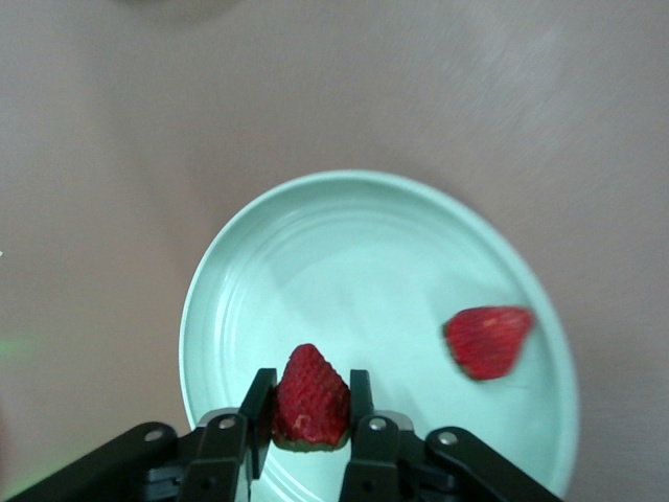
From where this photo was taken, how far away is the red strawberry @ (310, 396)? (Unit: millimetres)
I'd say 134 mm.
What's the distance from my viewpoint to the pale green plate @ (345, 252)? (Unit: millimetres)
Roughly 210 mm from the viewpoint.
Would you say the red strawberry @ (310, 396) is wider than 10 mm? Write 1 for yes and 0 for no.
1
